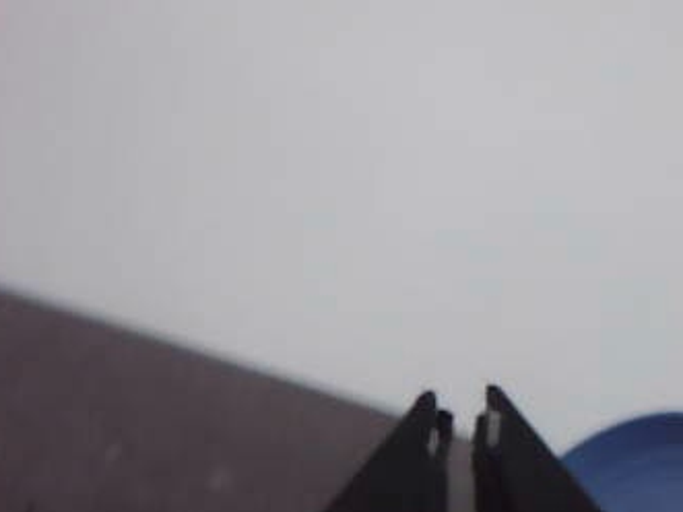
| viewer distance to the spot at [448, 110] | 737 mm |
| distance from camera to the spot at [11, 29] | 718 mm |
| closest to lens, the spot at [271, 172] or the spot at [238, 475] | the spot at [238, 475] |
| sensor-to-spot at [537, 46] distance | 721 mm |
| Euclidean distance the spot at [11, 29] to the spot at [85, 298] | 209 mm |
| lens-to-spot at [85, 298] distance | 767 mm |
